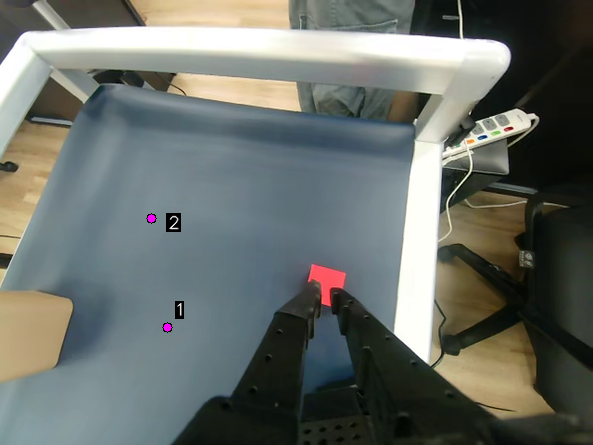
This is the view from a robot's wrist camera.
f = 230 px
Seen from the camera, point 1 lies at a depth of 19.7 centimetres.
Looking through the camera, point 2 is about 22.4 centimetres away.
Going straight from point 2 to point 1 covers 10.3 centimetres.
